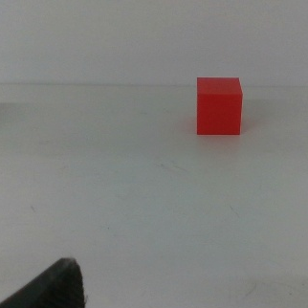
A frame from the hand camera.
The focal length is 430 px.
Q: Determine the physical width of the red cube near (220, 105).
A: 4.9 centimeters.
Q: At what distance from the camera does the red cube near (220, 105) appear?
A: 47.4 centimeters.
